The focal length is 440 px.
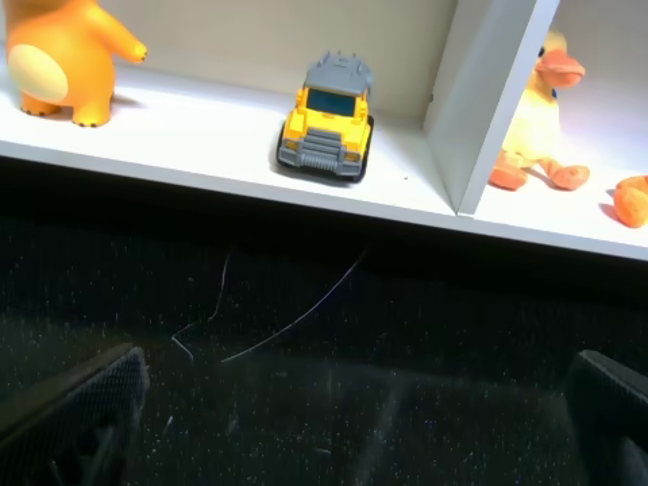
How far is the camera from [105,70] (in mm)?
309

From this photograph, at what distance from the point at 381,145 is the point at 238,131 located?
123mm

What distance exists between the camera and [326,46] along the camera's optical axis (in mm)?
425

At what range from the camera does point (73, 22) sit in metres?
0.288

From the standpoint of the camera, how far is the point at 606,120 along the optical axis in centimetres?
40.8

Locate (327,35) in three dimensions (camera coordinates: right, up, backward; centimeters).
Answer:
(0.3, 19.9, -41.9)

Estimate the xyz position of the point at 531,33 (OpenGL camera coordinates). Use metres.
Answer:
(0.113, 0.115, -0.236)

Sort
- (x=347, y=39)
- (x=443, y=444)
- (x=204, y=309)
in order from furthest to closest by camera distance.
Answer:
(x=347, y=39), (x=204, y=309), (x=443, y=444)

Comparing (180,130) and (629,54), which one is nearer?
(180,130)

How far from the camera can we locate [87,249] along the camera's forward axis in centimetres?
34.9

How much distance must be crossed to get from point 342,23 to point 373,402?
0.338 meters

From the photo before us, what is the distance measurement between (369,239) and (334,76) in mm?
176

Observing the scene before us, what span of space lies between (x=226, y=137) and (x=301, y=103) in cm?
8.0

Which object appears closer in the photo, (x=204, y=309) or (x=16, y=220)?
(x=204, y=309)

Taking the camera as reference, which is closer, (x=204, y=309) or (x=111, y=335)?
(x=111, y=335)

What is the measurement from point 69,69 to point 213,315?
0.192 m

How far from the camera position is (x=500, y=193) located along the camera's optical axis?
335mm

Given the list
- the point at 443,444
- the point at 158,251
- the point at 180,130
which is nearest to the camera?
the point at 443,444

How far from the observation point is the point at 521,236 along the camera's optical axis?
11.87 inches

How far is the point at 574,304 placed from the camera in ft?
1.280

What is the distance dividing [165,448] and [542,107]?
0.359 metres

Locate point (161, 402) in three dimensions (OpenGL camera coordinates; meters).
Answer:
(-0.092, -0.091, -0.249)

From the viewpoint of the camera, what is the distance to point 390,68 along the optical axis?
0.431 meters
